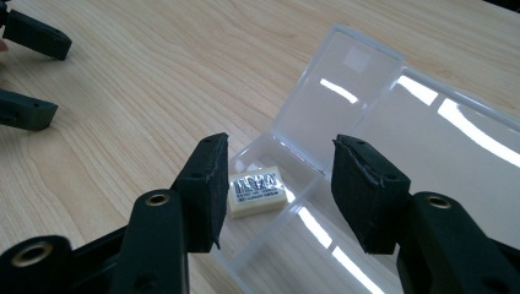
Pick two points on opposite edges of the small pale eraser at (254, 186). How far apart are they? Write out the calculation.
Real size ≈ 2.5 cm
Opposite edges: (251, 172), (260, 212)
Apparent size = √((260 - 251)² + (212 - 172)²) = 41 px
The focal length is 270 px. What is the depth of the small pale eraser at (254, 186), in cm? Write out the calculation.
Distance from the camera = focal length · real size / apparent size = 270 · 2.5 / 41 = 16.5 cm
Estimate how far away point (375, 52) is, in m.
0.14
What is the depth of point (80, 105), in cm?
20.0
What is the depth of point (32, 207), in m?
0.15
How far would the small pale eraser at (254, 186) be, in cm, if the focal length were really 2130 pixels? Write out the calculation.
Distance from the camera = focal length · real size / apparent size = 2130 · 2.5 / 41 = 129.9 cm
